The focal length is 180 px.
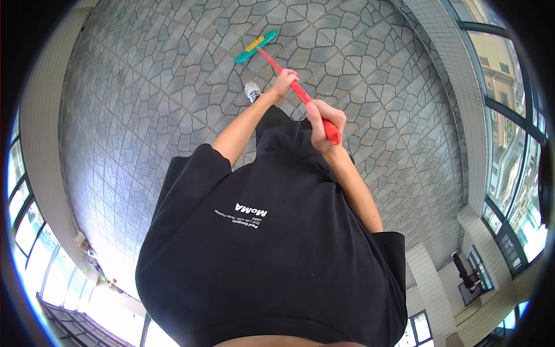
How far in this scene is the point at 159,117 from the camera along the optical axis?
1.27 metres

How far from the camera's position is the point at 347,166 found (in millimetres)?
357

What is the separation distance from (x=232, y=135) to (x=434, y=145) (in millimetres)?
2200

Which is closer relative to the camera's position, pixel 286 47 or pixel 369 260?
pixel 369 260

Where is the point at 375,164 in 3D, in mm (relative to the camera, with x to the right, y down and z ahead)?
(949, -199, 1613)

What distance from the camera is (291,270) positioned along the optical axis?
6.95 inches

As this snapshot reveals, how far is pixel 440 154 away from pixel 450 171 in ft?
1.53

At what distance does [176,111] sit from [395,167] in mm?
2239

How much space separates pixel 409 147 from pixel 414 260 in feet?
7.11

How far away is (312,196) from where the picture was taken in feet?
0.99

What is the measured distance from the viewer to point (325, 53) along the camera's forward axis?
1.05 meters

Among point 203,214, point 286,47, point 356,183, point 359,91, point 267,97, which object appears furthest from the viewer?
point 359,91

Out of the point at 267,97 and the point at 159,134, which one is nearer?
the point at 267,97

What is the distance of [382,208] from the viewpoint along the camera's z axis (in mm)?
1958

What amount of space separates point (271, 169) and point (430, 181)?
94.12 inches

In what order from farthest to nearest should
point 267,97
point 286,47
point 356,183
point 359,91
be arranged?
point 359,91 > point 286,47 > point 267,97 > point 356,183

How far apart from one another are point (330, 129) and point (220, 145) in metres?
0.23

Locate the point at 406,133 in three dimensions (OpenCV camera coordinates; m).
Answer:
(1.248, -0.506, 1.414)

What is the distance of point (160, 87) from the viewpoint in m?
1.11

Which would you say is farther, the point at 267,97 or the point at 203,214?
the point at 267,97

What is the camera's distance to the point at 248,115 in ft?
1.31

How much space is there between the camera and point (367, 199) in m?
0.37

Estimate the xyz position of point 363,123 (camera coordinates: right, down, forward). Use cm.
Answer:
(72.1, -53.8, 139.6)
